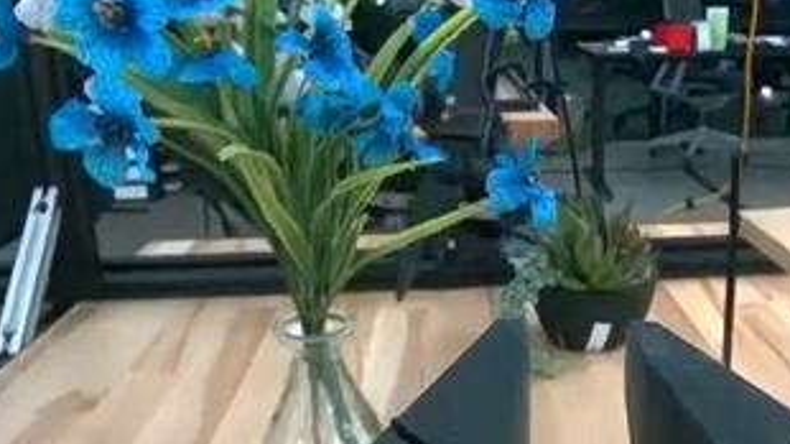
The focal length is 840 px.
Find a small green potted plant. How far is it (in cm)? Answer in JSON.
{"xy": [597, 253], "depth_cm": 59.0}
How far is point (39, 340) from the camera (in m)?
0.664
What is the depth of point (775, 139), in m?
4.422
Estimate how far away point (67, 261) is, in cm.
72.5
